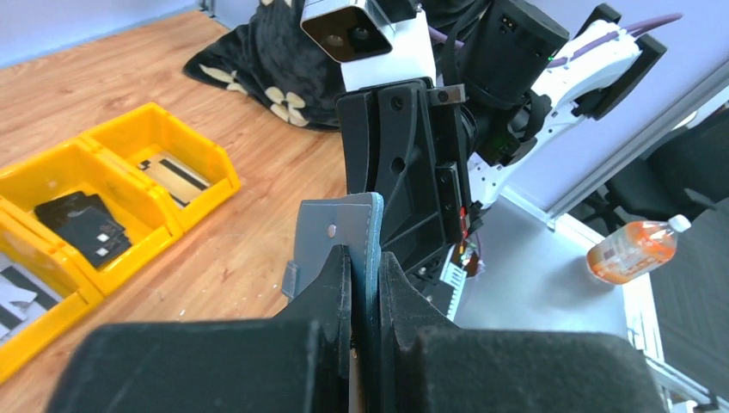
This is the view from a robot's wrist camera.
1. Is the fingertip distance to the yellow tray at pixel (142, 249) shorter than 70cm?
Yes.
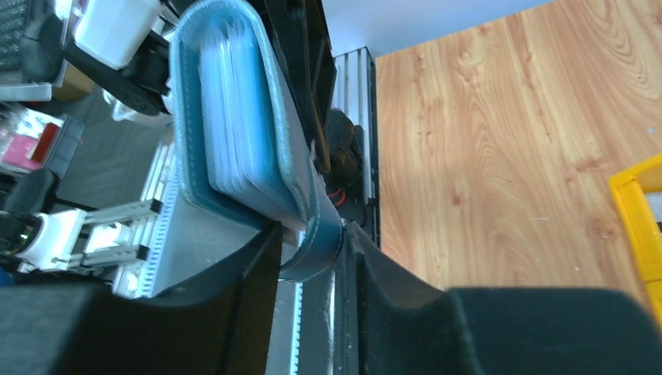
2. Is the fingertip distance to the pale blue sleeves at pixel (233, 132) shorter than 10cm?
Yes.
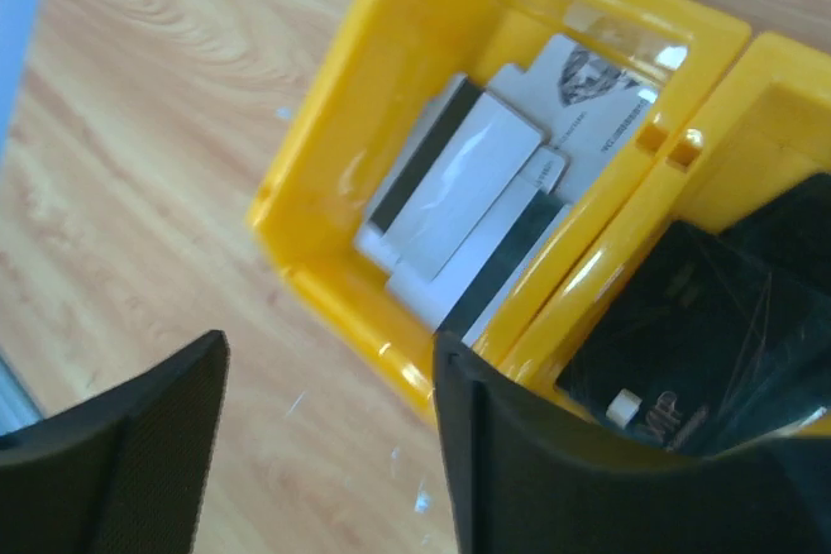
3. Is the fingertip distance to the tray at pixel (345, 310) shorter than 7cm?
No.
